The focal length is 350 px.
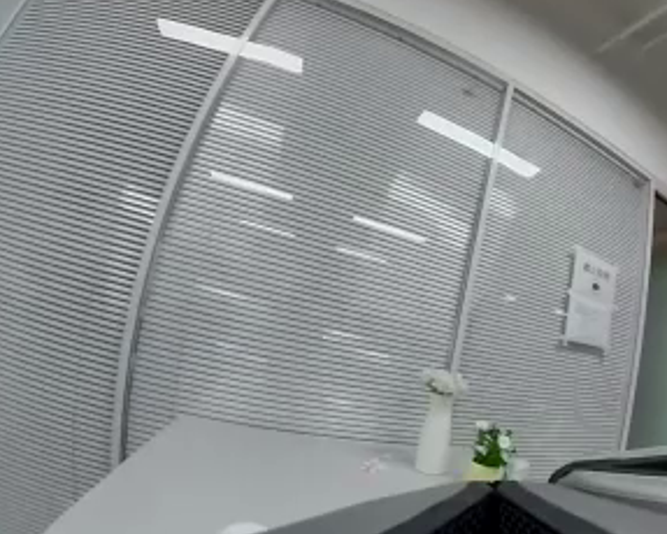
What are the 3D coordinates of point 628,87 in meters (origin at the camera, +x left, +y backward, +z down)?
(-1.774, -1.619, -1.291)

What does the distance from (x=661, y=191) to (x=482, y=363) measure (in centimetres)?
171.6

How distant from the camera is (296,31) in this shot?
1393 mm

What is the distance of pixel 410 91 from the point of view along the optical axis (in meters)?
1.41

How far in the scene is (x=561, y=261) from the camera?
4.552ft

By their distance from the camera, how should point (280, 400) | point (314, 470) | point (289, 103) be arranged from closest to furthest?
point (314, 470) → point (280, 400) → point (289, 103)

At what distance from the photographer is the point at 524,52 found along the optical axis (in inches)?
60.24

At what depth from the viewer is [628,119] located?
1.58m

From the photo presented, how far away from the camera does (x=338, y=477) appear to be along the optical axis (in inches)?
32.61

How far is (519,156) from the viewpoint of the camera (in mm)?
1436

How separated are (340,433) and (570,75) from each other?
2.15m

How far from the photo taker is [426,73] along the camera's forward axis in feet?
4.71

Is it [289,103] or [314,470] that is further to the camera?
[289,103]

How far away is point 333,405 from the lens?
3.971 feet

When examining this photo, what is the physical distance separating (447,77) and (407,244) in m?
0.81

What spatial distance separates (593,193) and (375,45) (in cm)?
130.3

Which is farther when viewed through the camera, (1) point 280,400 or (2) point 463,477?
(1) point 280,400

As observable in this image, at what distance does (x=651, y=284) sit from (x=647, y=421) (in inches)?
45.32

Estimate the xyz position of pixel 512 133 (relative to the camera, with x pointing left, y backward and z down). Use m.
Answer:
(-0.779, -1.448, -0.655)

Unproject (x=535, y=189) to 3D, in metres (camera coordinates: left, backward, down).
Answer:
(-0.897, -1.423, -0.390)

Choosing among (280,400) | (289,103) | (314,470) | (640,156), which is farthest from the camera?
(640,156)

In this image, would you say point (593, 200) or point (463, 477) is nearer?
point (463, 477)

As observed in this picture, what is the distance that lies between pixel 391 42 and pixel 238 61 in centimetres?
63.3
